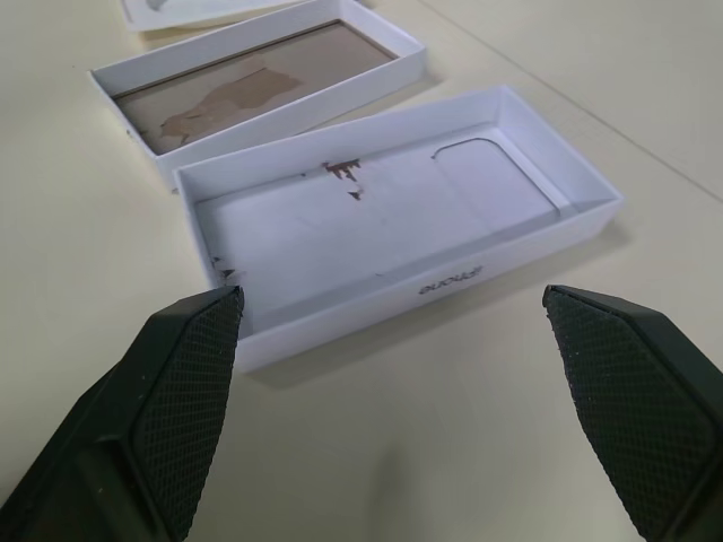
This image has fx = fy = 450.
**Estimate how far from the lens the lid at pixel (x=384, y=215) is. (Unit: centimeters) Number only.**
22.2

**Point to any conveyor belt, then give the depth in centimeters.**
Not in view.

